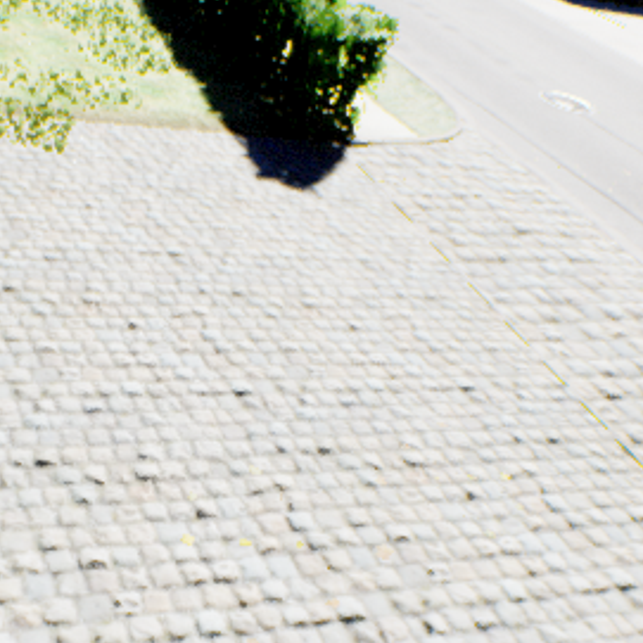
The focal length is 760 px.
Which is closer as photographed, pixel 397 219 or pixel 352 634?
pixel 352 634

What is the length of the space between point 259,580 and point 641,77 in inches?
856

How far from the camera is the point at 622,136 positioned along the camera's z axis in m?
18.3

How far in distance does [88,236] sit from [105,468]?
3.78m

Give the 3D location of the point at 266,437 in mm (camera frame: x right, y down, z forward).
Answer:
(-505, 1045, 6701)

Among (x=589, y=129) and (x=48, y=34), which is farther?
(x=589, y=129)

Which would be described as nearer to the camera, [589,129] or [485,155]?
[485,155]

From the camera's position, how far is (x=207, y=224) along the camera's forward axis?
9.80m

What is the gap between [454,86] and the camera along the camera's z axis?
724 inches

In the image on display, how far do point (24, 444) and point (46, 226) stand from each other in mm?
3683

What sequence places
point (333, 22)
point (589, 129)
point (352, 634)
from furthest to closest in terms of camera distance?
1. point (589, 129)
2. point (333, 22)
3. point (352, 634)

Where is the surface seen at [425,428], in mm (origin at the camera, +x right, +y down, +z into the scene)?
(931, 1066, 7560)

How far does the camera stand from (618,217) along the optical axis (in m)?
14.0

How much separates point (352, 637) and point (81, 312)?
415cm

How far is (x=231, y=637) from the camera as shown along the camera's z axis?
4.84 metres

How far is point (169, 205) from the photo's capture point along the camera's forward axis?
391 inches

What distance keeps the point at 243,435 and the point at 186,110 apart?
7840mm

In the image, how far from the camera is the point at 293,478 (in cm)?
637

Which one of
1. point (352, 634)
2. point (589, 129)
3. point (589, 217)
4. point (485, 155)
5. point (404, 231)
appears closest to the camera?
point (352, 634)

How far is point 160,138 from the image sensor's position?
11.7 m

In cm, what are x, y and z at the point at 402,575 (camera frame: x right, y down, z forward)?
(59, 196, 584)

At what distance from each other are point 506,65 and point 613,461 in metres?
15.1

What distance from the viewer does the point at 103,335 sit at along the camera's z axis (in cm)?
721
